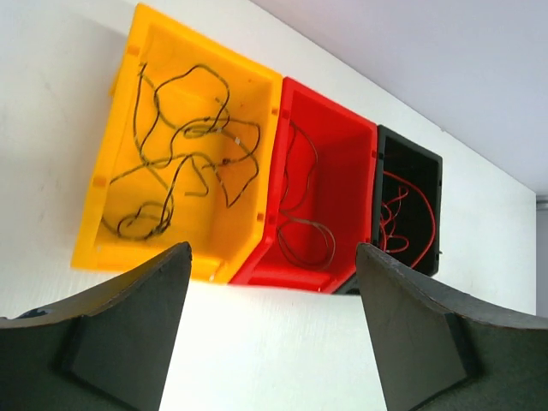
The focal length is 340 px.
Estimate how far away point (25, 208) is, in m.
0.235
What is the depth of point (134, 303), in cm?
9.1
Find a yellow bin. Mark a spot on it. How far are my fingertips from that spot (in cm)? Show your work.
Where the fingertips would meet: pixel (272, 249), depth ≈ 14.9 cm
Yellow bin: pixel (181, 173), depth ≈ 29.7 cm
Forward = object depth − fingertip depth = 29.7 − 14.9 = 14.8 cm
Right of the fingertips ≈ -8.2 cm
Down from the fingertips ≈ -5.0 cm
Total distance = √(forward² + right² + down²) = √(14.8² + (-8.2)² + (-5.0)²) = 17.6 cm
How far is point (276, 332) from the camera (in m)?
0.344
